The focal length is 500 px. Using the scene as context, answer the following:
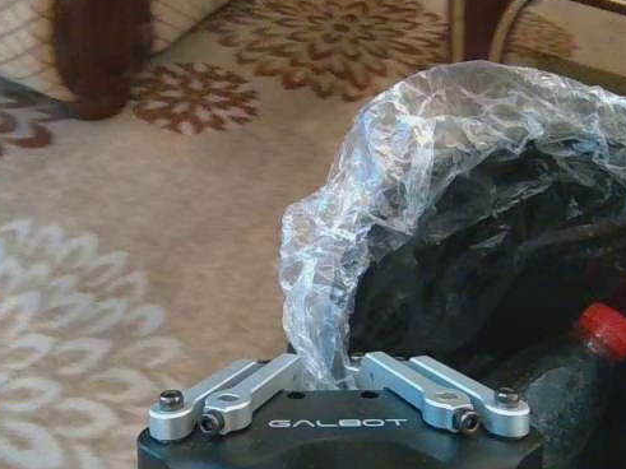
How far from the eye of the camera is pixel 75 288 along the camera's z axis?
1.858 ft

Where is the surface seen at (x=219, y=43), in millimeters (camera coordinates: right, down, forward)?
(-186, -382, 996)

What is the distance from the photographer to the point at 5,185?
2.149ft

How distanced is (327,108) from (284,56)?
7.29 inches

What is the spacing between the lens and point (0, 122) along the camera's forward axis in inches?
29.06

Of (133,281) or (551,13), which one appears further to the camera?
(551,13)

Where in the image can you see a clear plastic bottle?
(561, 379)

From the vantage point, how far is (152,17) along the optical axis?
790mm

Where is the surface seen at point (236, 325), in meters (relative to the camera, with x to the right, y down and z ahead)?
(-0.086, 0.103, 0.567)

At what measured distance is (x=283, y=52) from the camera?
3.315 ft

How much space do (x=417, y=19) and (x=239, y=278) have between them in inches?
35.56

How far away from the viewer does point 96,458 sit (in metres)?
0.45

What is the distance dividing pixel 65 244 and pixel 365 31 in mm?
824

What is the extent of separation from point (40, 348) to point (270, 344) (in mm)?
241

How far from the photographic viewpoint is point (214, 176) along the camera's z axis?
73.1 cm

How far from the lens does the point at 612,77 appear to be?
3.813 feet

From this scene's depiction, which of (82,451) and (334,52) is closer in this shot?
(82,451)

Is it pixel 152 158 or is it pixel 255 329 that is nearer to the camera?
pixel 255 329
